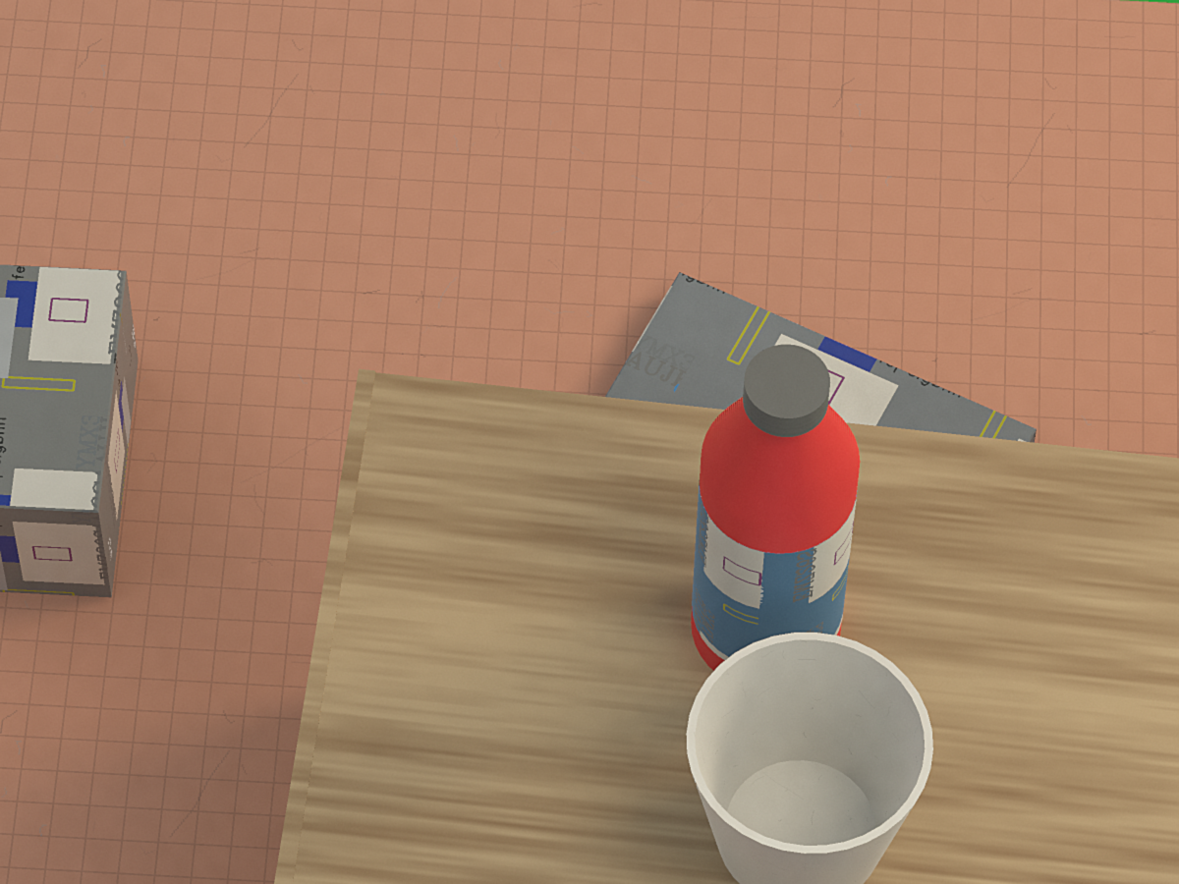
How far away from the viewer does the cup seen at <808, 758> sit? A rough figure will do.
~6 ft
Determine whether pixel <106, 799> is positioned farther from the camera than the bottle seen at <773, 509>. (Y/N)
Y
Report the depth value at pixel <221, 867>. A rough figure will do.
~7 ft
Say the depth of pixel <327, 651>. A rough figure will do.
~6 ft
